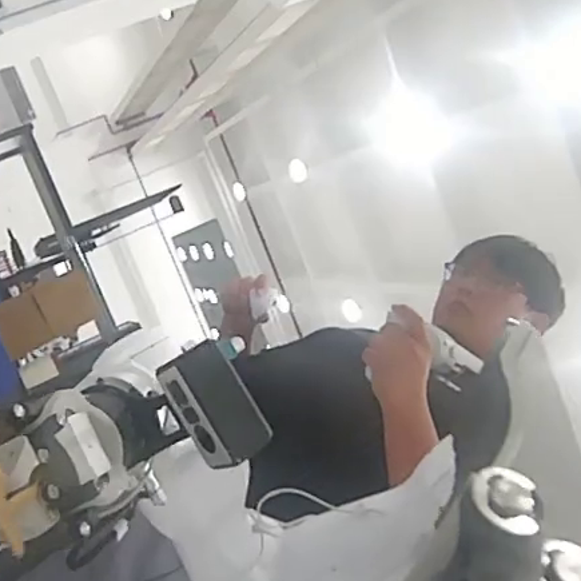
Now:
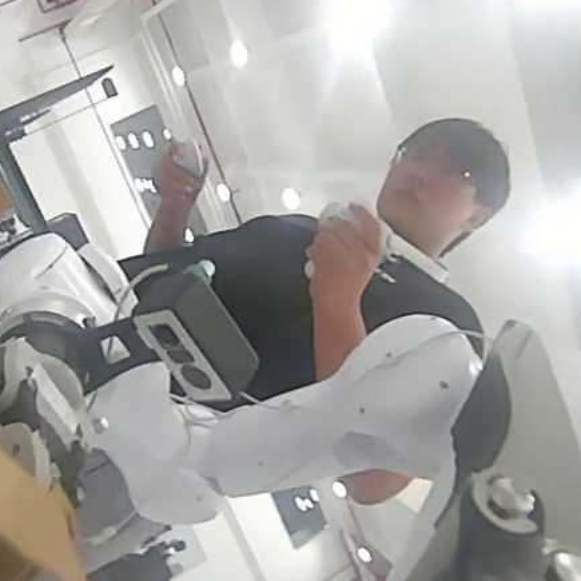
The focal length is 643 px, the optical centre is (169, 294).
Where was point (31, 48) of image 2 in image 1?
[99, 166]
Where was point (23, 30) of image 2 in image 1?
[93, 149]
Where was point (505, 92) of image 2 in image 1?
[569, 207]
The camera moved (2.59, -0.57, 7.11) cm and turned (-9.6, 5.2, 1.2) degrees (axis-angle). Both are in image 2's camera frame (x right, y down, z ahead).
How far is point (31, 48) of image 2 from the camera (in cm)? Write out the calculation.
Same point in image 1: (99, 166)
Lens distortion: small
Without the rotation = (99, 166) rotated by (9.6, -5.2, -1.2) degrees = (30, 48)
Disparity in x = 30 - 31 = -1 px, too small to triangulate
Depth ≈ 848.5 cm
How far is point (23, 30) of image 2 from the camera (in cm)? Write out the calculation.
Same point in image 1: (93, 149)
Lens distortion: small
Without the rotation = (93, 149) rotated by (9.6, -5.2, -1.2) degrees = (23, 29)
Disparity in y = 29 - 30 = -1 px, too small to triangulate
Depth ≈ 841.2 cm
